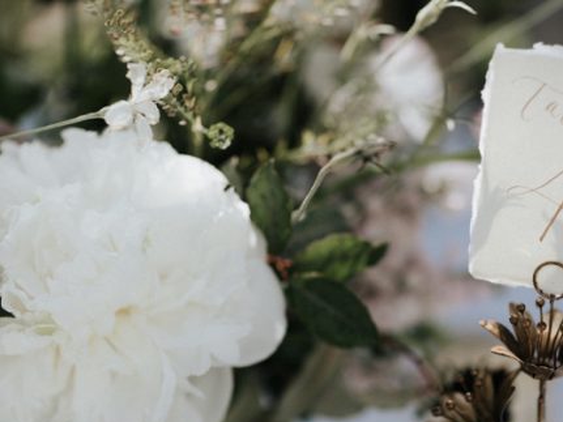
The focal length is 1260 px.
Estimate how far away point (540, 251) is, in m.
0.616
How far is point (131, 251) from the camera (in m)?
0.611
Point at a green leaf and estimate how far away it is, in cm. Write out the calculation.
Location: (338, 256)
Endpoints: (294, 261), (386, 251)
Size in the image = sqrt((386 - 294)**2 + (261 - 251)**2) = 93 px
Physical size ~ 5.1 cm
Distance from the camera = focal length * physical size / size in the image = 1260 * 5.1 / 93 = 69.1 cm
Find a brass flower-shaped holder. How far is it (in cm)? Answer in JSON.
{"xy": [546, 333], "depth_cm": 61.1}
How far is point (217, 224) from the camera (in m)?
0.634
